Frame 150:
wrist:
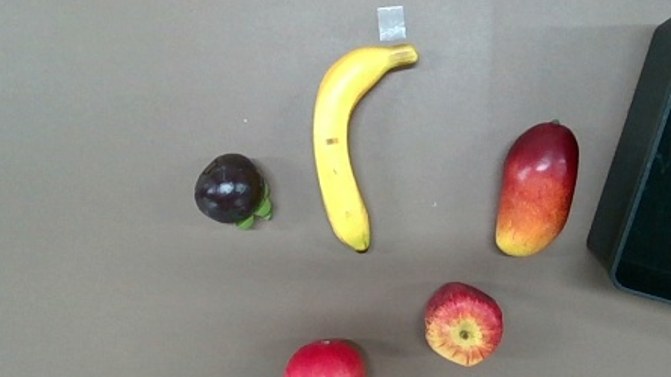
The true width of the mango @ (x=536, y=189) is 6.2 cm.
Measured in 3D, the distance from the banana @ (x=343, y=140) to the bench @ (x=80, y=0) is 28.1 cm.
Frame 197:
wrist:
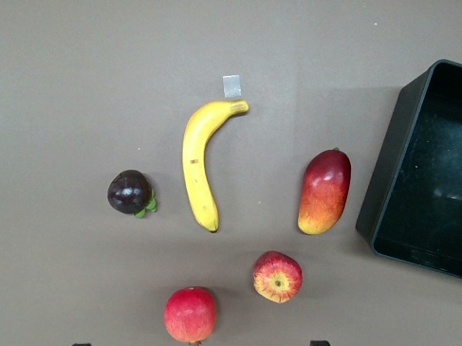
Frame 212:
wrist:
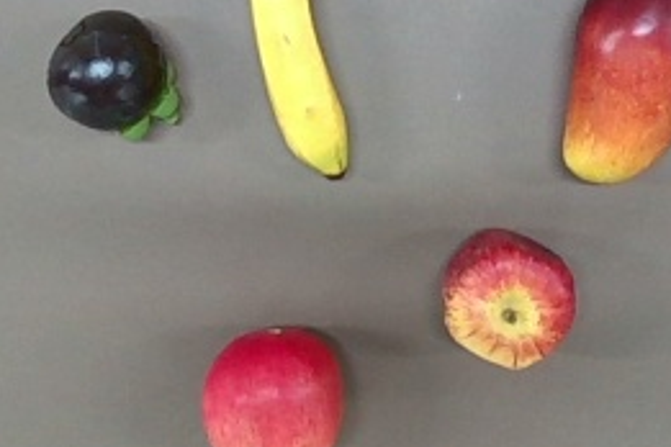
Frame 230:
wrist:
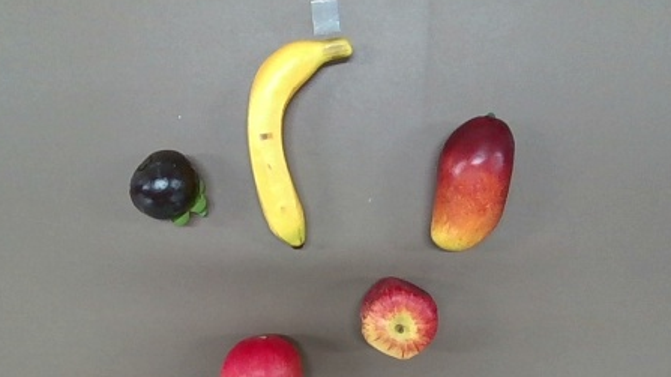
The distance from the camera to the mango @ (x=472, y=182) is 48.3 cm.
